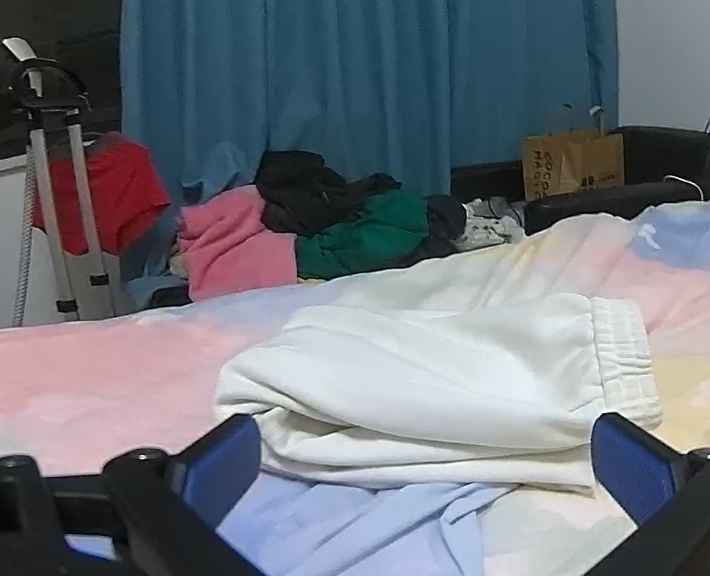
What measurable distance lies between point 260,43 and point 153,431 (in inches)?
54.81

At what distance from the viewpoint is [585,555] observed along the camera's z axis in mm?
331

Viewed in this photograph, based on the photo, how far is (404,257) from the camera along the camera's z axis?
132.0cm

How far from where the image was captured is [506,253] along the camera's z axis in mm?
851

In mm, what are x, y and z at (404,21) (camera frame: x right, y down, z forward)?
(129, -784, 1661)

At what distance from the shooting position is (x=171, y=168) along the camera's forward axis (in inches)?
67.12

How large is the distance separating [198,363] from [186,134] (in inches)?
47.04

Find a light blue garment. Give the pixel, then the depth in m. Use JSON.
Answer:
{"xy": [368, 525], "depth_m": 0.382}

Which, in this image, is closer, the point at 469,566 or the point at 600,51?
the point at 469,566

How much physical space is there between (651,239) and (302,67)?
1.207 meters

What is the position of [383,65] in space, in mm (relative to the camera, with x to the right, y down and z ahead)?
(71, -647, 1681)

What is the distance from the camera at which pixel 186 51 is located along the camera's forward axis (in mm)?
1606

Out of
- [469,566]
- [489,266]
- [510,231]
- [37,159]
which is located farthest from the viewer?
[510,231]

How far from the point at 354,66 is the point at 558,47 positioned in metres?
0.628

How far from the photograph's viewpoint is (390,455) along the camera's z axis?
431 mm

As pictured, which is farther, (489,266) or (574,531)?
(489,266)

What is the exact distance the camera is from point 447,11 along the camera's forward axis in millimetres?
1625

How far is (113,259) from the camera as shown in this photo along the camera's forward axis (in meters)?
1.554
